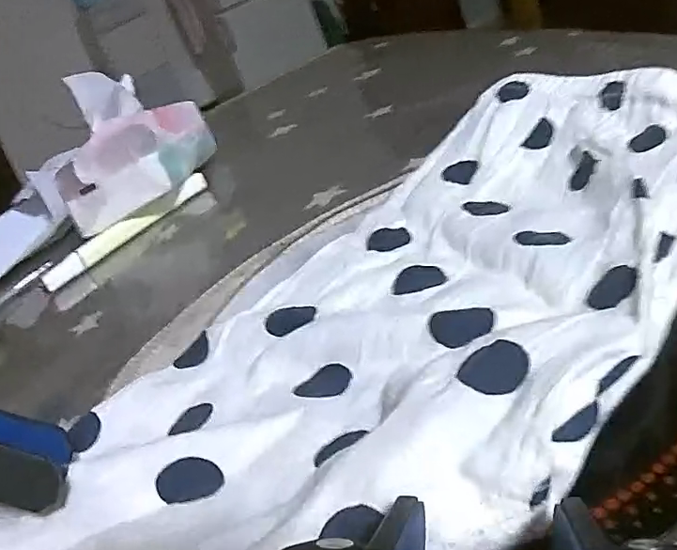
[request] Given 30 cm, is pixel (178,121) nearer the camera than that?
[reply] No
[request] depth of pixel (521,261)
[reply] 26.2 cm
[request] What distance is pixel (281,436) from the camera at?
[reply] 22.7 cm
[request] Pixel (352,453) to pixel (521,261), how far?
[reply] 11.5 cm
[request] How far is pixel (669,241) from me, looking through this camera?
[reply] 23.3 cm
